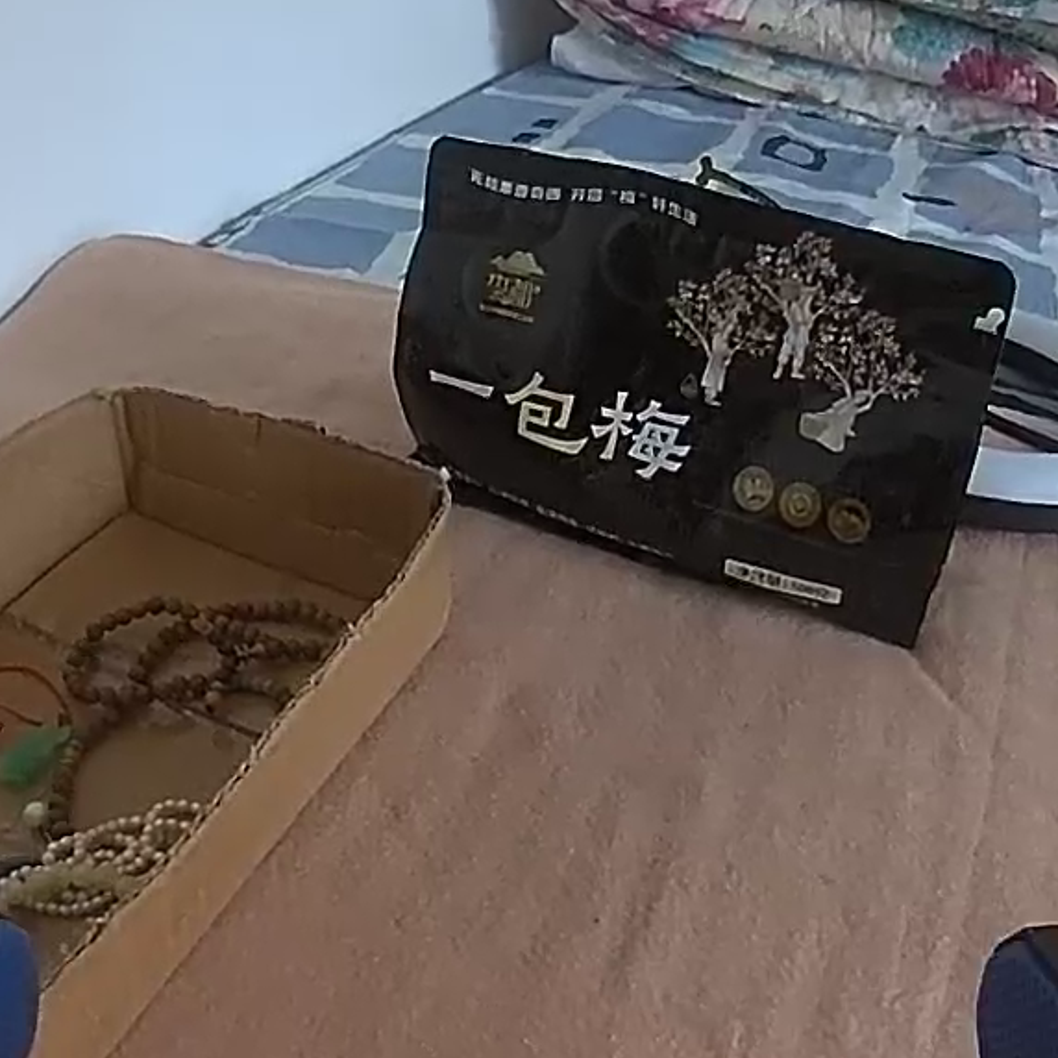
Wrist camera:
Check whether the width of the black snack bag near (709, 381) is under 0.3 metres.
Yes.
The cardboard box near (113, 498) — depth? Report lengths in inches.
Around 18.1 inches.
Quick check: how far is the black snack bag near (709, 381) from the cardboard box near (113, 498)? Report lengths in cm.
Around 24.8 centimetres.
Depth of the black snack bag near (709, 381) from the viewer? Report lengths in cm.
Around 42.2 centimetres.
